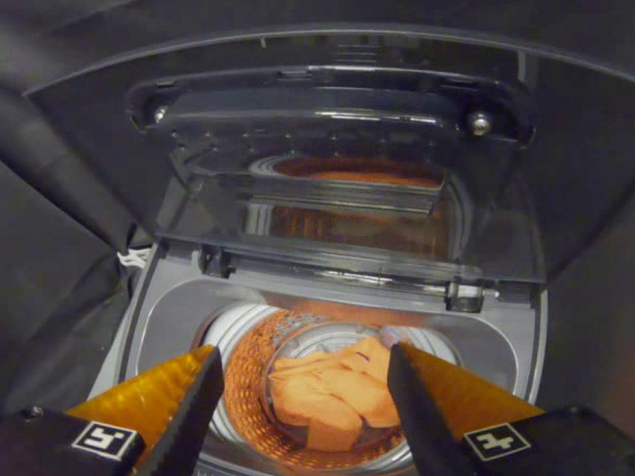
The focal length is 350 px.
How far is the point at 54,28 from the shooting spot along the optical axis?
33.9 cm

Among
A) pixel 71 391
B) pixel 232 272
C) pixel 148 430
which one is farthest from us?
pixel 71 391

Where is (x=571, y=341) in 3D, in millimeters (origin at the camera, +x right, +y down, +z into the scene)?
(216, 107, 227)

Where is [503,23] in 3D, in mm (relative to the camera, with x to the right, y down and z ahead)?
(254, -322, 329)

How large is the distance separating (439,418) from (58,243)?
3.401 ft

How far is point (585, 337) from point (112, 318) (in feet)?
4.340

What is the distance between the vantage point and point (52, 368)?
32.67 inches

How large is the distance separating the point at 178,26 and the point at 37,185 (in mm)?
614

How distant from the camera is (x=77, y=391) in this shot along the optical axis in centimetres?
93.1

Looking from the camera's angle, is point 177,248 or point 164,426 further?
point 177,248

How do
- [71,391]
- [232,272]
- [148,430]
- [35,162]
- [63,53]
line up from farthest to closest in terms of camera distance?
[71,391], [35,162], [63,53], [232,272], [148,430]

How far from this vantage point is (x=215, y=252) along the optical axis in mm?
320

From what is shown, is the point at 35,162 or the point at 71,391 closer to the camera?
the point at 35,162

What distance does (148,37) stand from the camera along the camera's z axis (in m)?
0.394

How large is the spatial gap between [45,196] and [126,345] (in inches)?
26.85

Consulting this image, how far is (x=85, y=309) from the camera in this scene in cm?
96.4

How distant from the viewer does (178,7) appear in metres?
0.346

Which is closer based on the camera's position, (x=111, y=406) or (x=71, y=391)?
(x=111, y=406)

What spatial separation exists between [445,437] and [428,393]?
0.027 metres

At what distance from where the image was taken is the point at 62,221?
2.544 ft

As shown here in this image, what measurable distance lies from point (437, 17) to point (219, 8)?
0.291 meters

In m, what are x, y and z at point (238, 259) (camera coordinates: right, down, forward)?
(-0.074, 0.023, 0.324)

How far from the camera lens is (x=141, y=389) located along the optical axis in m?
0.105
